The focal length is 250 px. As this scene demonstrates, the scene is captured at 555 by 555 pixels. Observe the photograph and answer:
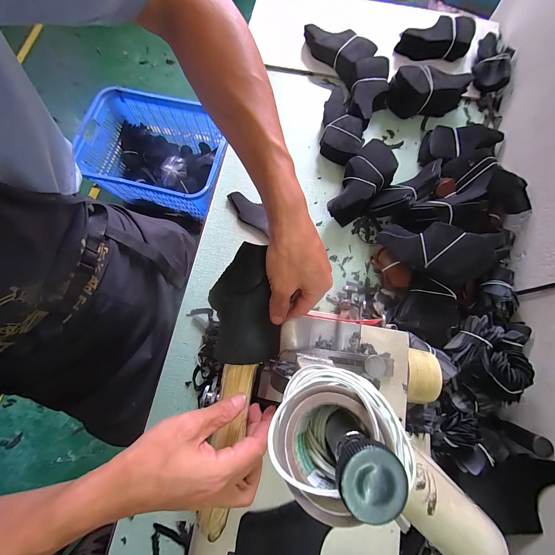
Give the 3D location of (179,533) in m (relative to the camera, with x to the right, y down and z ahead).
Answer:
(-0.149, 0.388, 0.380)

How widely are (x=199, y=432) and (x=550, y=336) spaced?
0.472m

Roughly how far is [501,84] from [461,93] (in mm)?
87

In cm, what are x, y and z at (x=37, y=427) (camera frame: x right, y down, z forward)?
(-108.9, 68.0, 113.7)

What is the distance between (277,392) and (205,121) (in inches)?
48.98

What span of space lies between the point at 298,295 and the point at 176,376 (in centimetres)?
28.1

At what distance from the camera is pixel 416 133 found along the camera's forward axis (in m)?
0.532

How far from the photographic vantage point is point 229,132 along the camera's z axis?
0.254m

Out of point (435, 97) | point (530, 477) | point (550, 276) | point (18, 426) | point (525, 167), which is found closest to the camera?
point (530, 477)

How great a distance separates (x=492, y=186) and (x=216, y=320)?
1.692 feet

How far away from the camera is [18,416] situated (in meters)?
1.141

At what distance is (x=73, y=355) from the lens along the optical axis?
34.9 centimetres

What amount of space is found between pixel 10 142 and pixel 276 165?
213 mm

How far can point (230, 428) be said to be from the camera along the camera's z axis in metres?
0.273

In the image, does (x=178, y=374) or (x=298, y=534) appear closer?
(x=298, y=534)

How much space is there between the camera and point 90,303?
341mm

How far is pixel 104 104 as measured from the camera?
3.661 feet

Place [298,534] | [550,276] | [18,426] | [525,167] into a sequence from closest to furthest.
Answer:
[298,534] < [550,276] < [525,167] < [18,426]

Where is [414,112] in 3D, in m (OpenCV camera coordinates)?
(0.289, -0.348, 0.529)

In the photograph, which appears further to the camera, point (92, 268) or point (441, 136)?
point (441, 136)

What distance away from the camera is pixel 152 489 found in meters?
0.188

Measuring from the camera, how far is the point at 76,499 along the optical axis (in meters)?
0.181
